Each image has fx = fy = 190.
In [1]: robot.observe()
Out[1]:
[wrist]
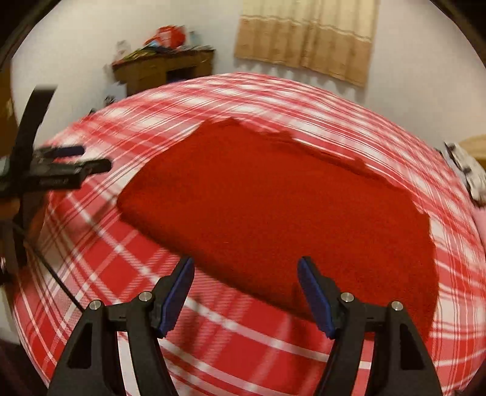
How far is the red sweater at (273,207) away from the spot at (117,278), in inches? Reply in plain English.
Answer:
From the red sweater at (273,207) to the spot at (117,278) it is 6.6 inches.
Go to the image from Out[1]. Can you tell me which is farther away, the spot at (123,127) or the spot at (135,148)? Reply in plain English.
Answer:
Of the spot at (123,127) and the spot at (135,148), the more distant from the viewpoint is the spot at (123,127).
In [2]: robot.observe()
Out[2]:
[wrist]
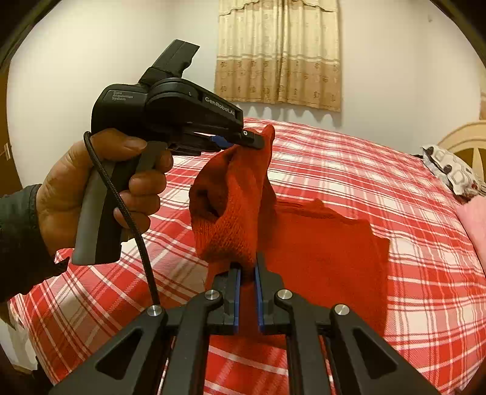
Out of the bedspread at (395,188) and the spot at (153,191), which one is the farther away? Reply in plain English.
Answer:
Of the bedspread at (395,188) and the spot at (153,191), the one farther from the camera is the bedspread at (395,188).
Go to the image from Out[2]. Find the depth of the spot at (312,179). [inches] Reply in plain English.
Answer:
The spot at (312,179) lies at roughly 16.7 inches from the camera.
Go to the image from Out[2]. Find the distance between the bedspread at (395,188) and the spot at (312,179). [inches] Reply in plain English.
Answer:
The distance of the bedspread at (395,188) from the spot at (312,179) is about 11.1 inches.
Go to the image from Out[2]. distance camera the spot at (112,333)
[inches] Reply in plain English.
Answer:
From the lens, the spot at (112,333) is about 5.0 inches away.
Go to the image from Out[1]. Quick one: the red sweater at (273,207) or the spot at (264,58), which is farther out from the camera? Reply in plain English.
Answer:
Between the spot at (264,58) and the red sweater at (273,207), the greater distance from the camera belongs to the spot at (264,58).
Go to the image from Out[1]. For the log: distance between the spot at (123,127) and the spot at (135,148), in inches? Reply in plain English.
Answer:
A string stretched from the spot at (123,127) to the spot at (135,148) would measure 5.4 inches.
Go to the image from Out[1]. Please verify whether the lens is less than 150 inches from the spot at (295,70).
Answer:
yep
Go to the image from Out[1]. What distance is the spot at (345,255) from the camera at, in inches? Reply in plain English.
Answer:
Relative to the camera, the spot at (345,255) sits at a depth of 6.1 inches.
